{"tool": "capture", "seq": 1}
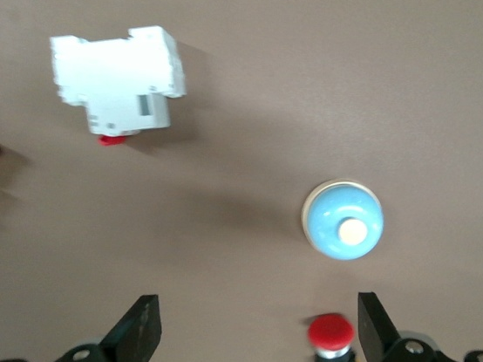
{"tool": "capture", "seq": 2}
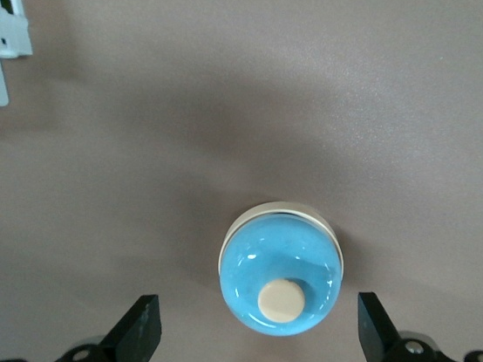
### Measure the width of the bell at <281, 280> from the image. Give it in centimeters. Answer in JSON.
{"answer_cm": 5.7}

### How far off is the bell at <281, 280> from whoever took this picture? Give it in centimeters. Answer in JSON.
{"answer_cm": 14.0}

